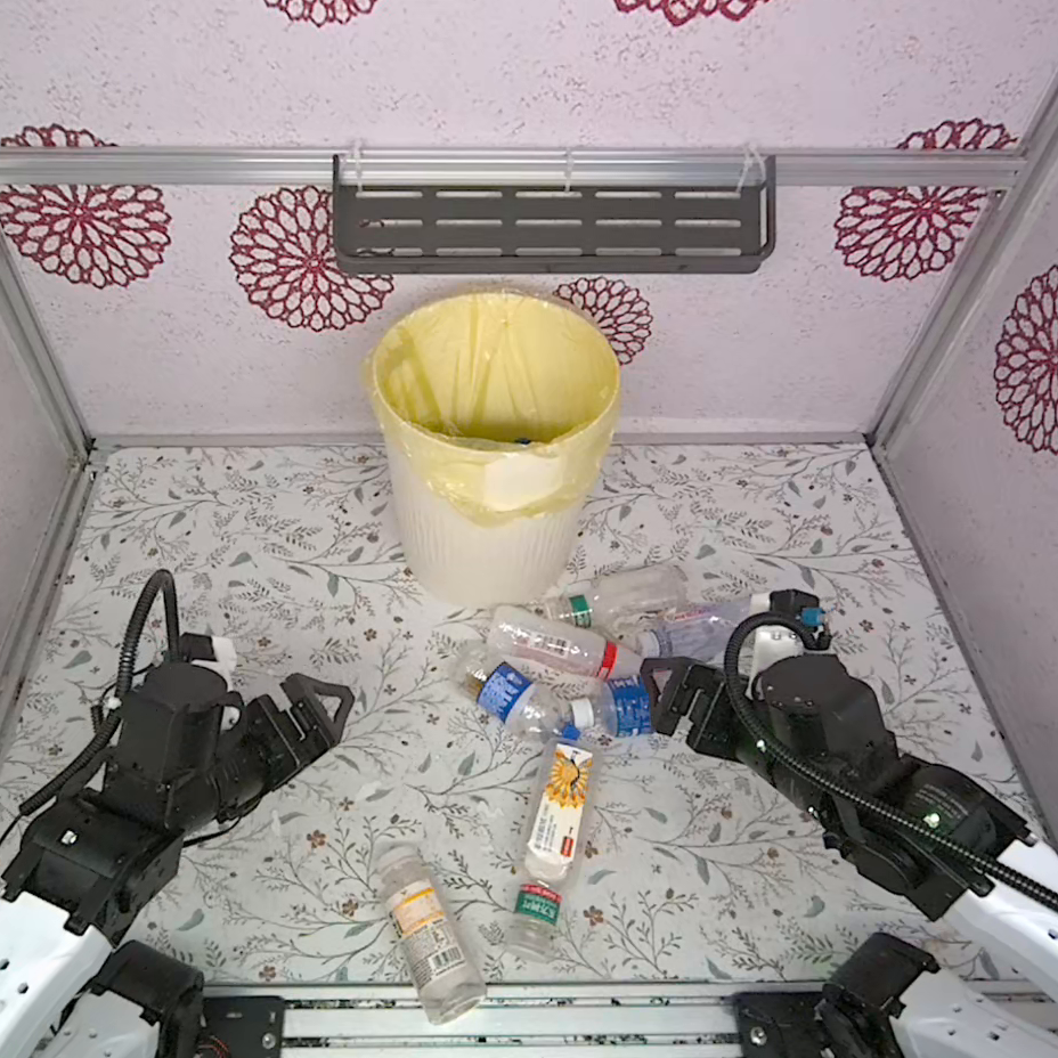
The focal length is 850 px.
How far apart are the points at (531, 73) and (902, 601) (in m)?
0.77
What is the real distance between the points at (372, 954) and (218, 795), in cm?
29.9
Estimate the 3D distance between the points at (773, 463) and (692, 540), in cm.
19.6
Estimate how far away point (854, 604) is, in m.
1.06
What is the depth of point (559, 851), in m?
0.81
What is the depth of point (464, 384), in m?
1.06
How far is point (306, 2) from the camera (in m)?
0.83
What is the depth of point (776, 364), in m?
1.19
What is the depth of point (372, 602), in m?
1.06
